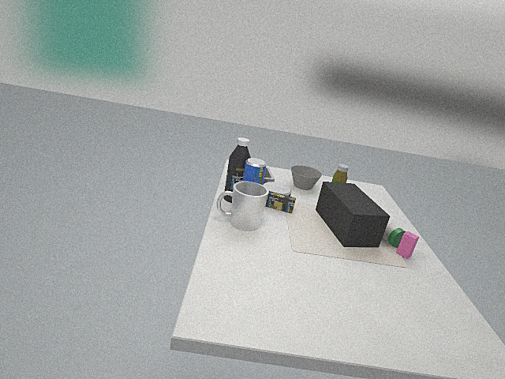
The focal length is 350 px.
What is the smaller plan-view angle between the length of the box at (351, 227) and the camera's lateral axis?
About 78 deg.

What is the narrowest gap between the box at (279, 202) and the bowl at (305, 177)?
About 5.9 inches.

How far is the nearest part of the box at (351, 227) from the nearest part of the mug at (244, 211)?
About 7.0 inches.

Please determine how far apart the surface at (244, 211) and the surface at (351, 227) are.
About 9.8 inches.

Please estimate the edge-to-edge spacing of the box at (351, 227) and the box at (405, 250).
About 1.6 inches.

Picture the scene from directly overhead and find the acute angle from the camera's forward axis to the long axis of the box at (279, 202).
About 79 deg.

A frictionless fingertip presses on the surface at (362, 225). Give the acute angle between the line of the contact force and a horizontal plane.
About 0 deg.

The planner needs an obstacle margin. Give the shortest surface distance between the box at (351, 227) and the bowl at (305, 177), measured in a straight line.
About 4.5 inches.

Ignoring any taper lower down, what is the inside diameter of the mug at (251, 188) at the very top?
About 2.9 inches.

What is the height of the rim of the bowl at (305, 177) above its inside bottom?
About 1.9 inches.

